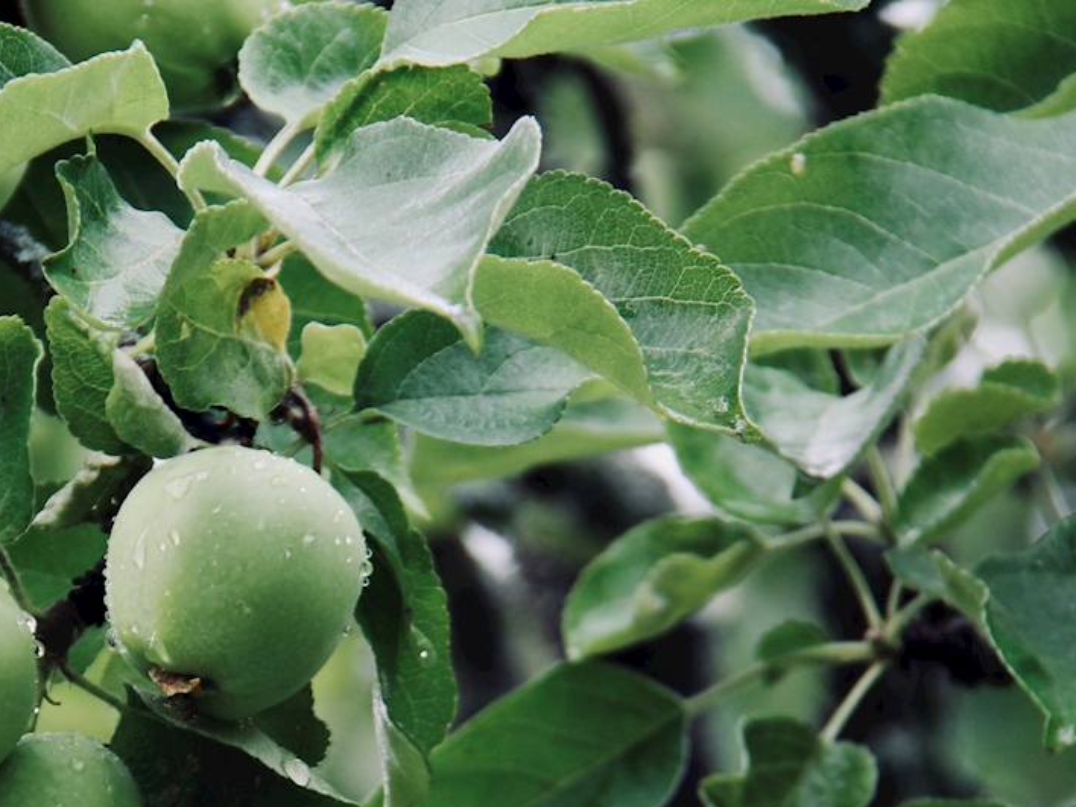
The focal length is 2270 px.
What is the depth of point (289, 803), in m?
0.425
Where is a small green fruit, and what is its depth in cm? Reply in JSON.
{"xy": [233, 576], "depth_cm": 39.3}
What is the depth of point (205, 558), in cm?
39.3
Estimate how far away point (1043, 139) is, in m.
0.507
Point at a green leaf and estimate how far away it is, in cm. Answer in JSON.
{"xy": [914, 213], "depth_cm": 49.8}
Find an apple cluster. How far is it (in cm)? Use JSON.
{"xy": [69, 801], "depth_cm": 41.5}
